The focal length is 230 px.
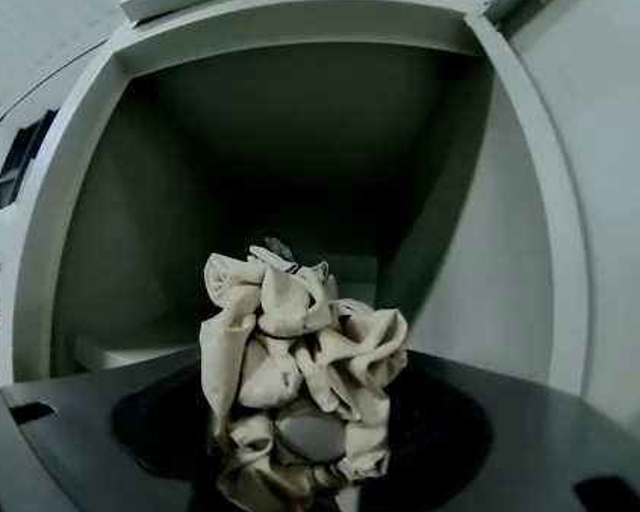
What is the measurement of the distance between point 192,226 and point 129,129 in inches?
5.83

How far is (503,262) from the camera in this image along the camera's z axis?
10.5 centimetres

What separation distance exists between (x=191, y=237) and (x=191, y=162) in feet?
0.319

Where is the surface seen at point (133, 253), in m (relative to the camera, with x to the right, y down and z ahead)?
(-0.179, 0.003, 0.183)

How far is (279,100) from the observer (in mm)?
178

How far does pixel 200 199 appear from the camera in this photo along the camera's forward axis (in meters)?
0.282

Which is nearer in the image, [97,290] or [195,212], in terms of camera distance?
[97,290]

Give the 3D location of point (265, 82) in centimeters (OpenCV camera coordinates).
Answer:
(-4.5, -14.6, 15.7)

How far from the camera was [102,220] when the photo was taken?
0.464 feet

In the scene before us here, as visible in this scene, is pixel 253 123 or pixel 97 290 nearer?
pixel 97 290

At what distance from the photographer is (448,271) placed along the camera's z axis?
0.167 m

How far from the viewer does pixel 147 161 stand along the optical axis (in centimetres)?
17.8

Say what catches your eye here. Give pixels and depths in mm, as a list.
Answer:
- open locker (289, 126): 215 mm

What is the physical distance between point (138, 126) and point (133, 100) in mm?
25

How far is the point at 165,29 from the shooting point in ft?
0.280

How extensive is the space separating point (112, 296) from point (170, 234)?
0.098 m

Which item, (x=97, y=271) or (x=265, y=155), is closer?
(x=97, y=271)

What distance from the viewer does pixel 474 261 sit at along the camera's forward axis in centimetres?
13.3
